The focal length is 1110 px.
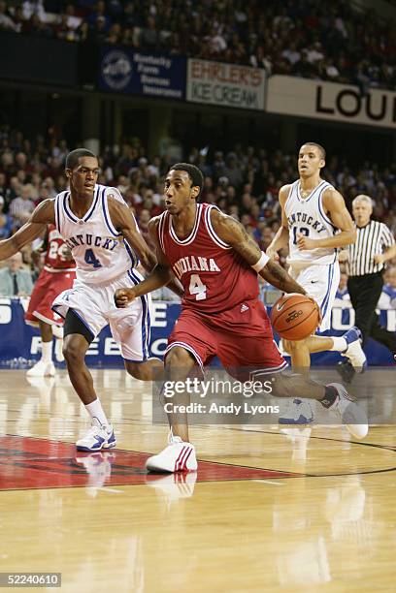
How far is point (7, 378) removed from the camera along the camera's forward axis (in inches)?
500

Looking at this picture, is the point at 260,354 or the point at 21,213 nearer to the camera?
the point at 260,354

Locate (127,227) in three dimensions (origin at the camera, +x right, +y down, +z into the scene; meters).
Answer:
(-0.43, -0.43, 6.88)

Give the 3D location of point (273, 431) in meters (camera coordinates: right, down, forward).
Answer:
(0.55, 0.99, 8.16)

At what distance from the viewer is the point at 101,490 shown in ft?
17.3

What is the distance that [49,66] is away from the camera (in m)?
21.5

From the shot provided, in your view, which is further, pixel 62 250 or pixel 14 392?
pixel 62 250

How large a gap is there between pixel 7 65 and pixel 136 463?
1596 cm

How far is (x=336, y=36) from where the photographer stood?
91.4 ft

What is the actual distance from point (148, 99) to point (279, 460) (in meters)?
17.7

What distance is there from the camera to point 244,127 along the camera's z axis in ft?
96.2

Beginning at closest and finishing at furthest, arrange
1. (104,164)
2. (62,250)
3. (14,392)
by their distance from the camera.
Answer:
(14,392) < (62,250) < (104,164)

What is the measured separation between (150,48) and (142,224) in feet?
21.1

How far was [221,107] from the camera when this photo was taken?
24312mm

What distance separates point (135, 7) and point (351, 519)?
65.8ft

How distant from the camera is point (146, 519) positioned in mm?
4582

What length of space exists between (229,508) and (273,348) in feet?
6.13

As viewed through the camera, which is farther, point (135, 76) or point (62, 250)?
point (135, 76)

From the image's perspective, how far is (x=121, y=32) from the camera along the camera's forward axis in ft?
75.1

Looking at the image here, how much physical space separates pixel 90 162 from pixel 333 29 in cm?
2254

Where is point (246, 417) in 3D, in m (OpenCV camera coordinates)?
(0.41, 1.03, 9.46)

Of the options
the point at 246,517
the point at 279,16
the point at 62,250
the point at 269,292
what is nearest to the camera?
the point at 246,517

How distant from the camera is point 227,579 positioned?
360cm
